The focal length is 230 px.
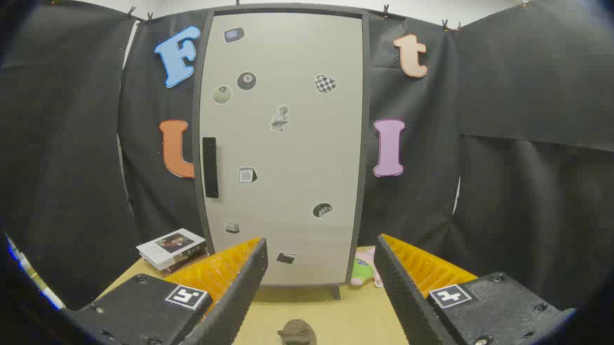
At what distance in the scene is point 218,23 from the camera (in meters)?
0.39

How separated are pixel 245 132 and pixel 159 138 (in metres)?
0.76

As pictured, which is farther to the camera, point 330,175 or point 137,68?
point 137,68

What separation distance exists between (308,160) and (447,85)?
1.06 metres

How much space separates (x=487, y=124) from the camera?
81.1cm

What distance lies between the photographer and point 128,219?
93.5 centimetres

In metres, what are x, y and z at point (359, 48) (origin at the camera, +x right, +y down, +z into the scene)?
(0.112, -0.308, 0.421)

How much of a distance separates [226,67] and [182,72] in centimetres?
74.8

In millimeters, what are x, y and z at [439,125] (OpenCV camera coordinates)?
(705, -279, 1051)

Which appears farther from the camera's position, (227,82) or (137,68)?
(137,68)

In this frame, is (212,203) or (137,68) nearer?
(212,203)

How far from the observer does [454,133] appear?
1.04m

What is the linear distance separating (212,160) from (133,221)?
0.98 m

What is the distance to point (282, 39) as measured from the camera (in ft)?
1.34

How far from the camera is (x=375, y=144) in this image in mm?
1090

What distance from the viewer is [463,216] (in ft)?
3.25

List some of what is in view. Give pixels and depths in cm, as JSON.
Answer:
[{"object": "tall pale shoe cabinet", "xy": [283, 142], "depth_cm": 46.7}, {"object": "dark vertical handle", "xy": [209, 166], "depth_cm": 45.3}, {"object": "wooden tabletop", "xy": [351, 323], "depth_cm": 51.4}]

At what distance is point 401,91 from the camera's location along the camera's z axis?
3.412ft
